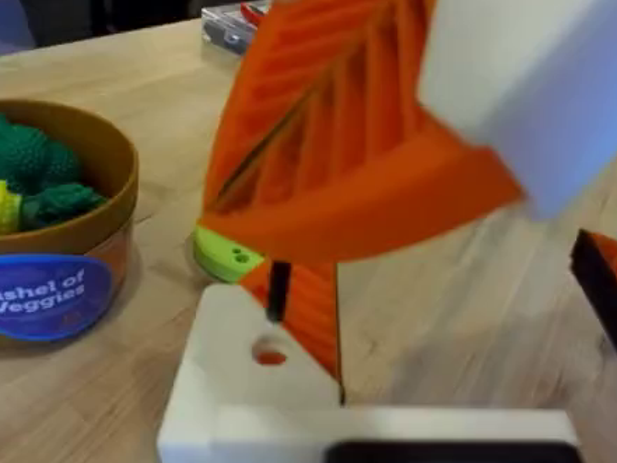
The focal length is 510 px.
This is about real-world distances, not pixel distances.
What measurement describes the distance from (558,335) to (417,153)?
0.38 metres

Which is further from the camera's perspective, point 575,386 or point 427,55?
point 575,386

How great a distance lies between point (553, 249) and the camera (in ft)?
1.64

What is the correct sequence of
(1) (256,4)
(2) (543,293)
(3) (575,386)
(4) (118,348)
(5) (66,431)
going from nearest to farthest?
(5) (66,431), (4) (118,348), (3) (575,386), (2) (543,293), (1) (256,4)

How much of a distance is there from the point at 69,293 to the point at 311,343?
9.43 inches

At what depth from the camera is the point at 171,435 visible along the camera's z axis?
71mm

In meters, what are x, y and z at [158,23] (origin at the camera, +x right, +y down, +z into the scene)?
(-0.716, -1.002, 2.489)

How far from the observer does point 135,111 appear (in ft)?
1.82

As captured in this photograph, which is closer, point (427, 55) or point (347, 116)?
point (427, 55)

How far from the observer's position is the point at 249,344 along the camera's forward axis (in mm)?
85

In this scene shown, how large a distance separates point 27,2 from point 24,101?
304.9 cm

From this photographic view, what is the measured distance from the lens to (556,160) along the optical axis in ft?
0.28

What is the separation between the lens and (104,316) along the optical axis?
340mm

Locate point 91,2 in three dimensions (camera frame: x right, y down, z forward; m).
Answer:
(-1.051, -1.117, 2.538)

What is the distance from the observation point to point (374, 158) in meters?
0.10

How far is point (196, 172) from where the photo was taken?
0.49 metres

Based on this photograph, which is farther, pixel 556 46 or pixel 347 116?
pixel 347 116

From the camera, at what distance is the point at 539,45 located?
74 mm

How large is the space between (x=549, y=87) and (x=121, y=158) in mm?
302

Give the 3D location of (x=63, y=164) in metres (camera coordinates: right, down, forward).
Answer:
(-0.153, -0.042, 0.328)

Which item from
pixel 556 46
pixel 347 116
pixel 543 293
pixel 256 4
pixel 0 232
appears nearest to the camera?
pixel 556 46

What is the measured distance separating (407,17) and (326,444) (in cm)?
8.6

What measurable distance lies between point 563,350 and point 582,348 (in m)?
0.02
